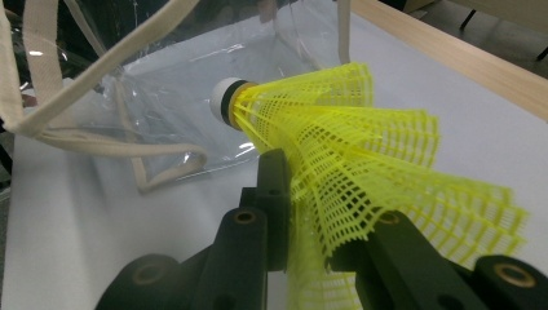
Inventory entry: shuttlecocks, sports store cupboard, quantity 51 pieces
Depth to the shuttlecock at <336, 147>, please.

92mm

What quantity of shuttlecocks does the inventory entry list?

The entry lists 51 pieces.

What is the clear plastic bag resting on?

The clear bag is on a white surface.

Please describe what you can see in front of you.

A bright yellow shuttlecock with a mesh skirt is at the black gripper in the foreground. Behind it, a clear plastic bag with cream-coloured edging rests on a white surface. Part of a wooden edge and a darker area are visible at the upper right.

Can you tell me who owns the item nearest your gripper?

I can't tell who owns it from the photo.

